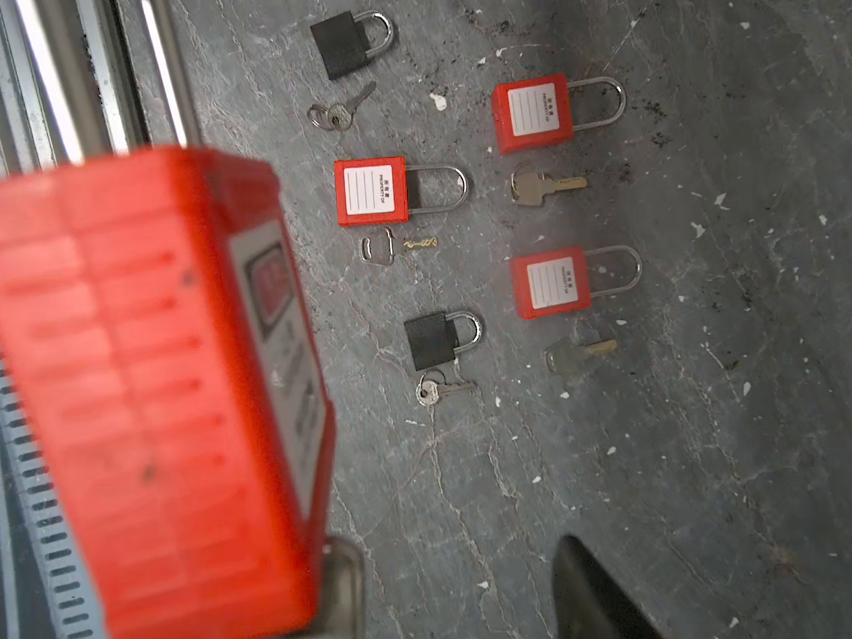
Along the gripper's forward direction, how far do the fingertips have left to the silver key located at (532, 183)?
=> 24.8 cm
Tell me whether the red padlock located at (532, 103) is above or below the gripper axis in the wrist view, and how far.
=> up: 5.4 cm
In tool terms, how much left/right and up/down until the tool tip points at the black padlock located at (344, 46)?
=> left: 4.1 cm, up: 8.5 cm
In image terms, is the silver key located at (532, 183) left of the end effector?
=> nope
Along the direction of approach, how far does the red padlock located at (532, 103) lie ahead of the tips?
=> 25.1 cm
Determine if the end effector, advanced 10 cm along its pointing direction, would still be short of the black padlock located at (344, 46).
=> yep
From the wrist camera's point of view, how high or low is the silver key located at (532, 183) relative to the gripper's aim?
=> up: 0.7 cm
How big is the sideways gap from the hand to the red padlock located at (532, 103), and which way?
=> right: 7.8 cm
